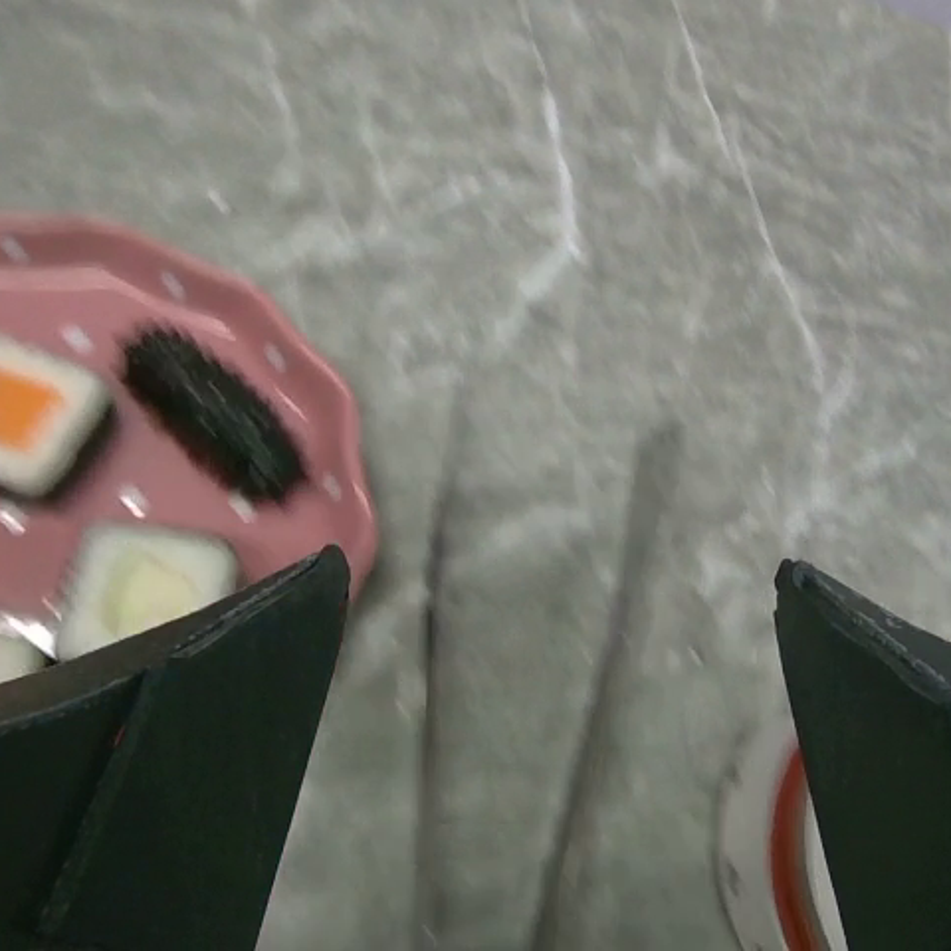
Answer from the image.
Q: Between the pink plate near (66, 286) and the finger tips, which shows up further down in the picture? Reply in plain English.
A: The finger tips are further down in the picture.
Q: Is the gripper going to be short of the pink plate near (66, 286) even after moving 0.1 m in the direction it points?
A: Yes
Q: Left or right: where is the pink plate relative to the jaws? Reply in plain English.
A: Compared with the jaws, the pink plate is off to the left.
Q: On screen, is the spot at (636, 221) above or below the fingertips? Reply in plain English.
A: The spot at (636, 221) appears above the fingertips in the picture.
